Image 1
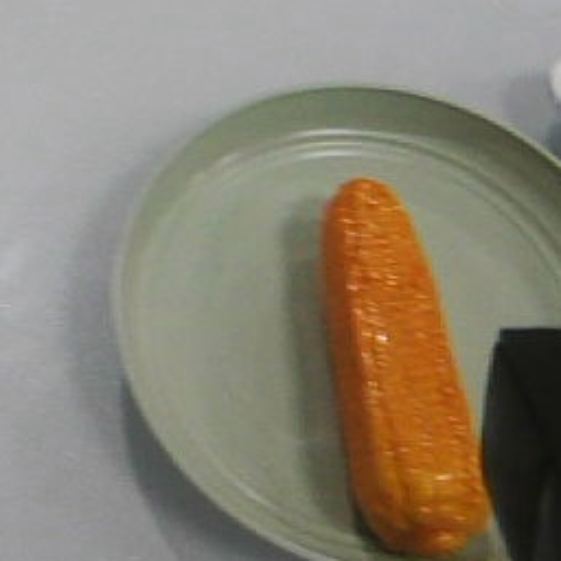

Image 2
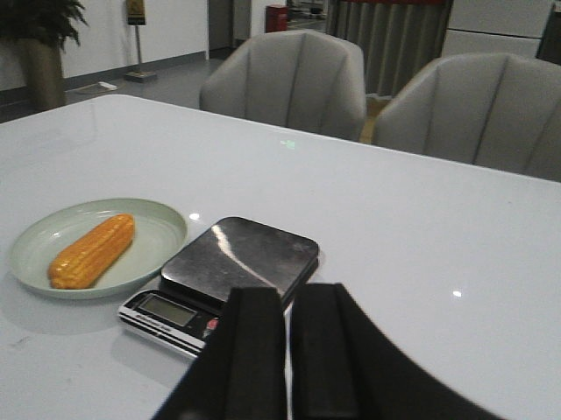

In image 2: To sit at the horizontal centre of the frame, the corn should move right.
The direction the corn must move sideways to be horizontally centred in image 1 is left.
